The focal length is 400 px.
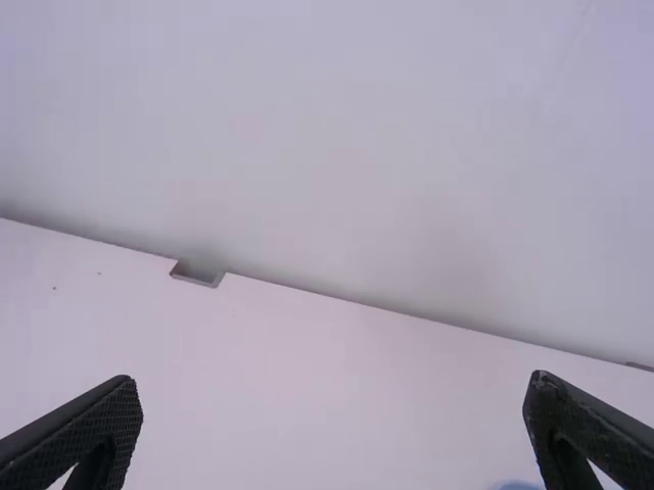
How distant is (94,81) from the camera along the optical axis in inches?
16.37

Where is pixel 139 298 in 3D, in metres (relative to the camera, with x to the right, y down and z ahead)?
(-0.222, 0.057, 0.469)

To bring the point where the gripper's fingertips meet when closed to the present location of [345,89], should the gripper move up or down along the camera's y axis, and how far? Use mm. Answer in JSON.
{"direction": "up", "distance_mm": 183}

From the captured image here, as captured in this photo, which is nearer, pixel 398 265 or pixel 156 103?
pixel 156 103

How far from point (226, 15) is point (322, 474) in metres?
0.41

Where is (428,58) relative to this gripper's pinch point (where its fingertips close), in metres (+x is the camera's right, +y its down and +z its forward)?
(0.085, -0.198, 0.246)

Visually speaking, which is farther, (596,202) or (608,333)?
(608,333)

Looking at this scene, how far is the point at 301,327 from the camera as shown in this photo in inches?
18.53

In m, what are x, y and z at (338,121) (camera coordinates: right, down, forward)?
(0.010, -0.125, 0.390)

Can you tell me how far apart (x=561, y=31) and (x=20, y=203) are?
66.2 cm

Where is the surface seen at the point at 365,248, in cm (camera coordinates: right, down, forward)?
(4.4, -0.1, 47.9)

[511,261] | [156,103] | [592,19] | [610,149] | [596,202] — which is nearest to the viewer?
[592,19]

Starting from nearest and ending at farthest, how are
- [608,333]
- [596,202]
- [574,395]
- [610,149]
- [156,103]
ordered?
[574,395]
[610,149]
[596,202]
[156,103]
[608,333]

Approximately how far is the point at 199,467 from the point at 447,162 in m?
0.36

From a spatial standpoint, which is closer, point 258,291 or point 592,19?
point 592,19

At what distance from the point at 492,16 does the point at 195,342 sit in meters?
0.41

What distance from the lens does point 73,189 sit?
0.52m

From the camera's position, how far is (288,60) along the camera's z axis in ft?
1.20

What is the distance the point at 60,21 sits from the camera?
1.265 feet

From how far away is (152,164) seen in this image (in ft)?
1.53

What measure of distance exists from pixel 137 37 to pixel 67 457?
1.360 ft

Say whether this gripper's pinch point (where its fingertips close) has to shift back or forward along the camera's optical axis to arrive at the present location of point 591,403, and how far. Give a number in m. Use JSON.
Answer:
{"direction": "back", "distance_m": 0.022}

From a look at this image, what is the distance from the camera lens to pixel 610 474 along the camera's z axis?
2.63 inches

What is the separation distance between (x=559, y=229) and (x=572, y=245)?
0.03m

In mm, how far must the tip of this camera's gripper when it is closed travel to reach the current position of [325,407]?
328

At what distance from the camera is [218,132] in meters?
0.42

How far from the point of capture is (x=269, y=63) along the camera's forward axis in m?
0.37
